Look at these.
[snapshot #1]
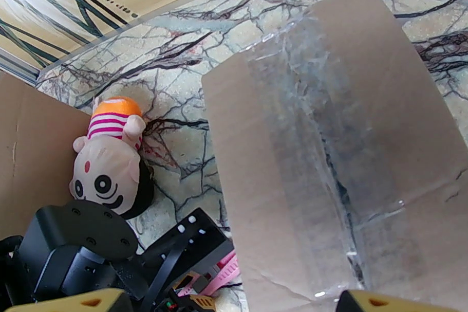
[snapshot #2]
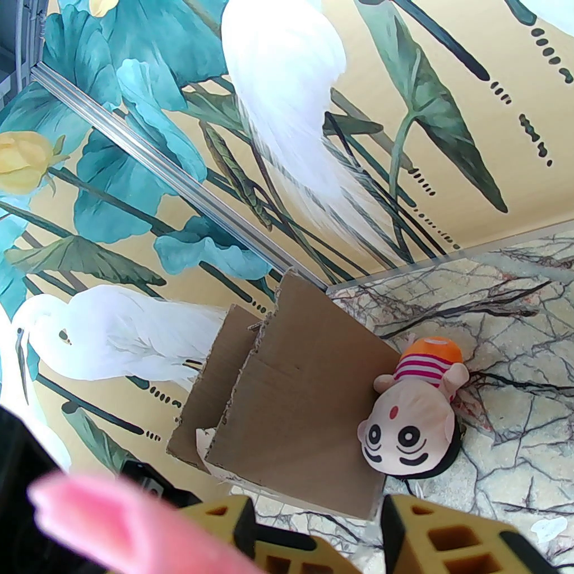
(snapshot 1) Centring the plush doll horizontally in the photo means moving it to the right.
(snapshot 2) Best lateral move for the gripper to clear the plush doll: left.
